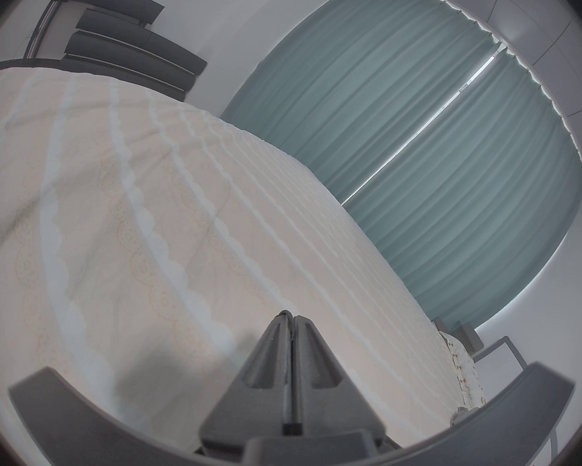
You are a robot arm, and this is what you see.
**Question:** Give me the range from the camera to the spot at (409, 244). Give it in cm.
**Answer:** approximately 119.3 cm

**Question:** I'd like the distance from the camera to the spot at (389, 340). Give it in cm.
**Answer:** approximately 29.7 cm

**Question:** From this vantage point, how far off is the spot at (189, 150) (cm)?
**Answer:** approximately 23.5 cm

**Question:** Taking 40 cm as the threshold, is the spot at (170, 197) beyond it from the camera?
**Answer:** no

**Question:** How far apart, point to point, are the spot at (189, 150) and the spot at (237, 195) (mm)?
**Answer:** approximately 108 mm

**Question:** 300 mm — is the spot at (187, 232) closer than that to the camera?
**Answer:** yes

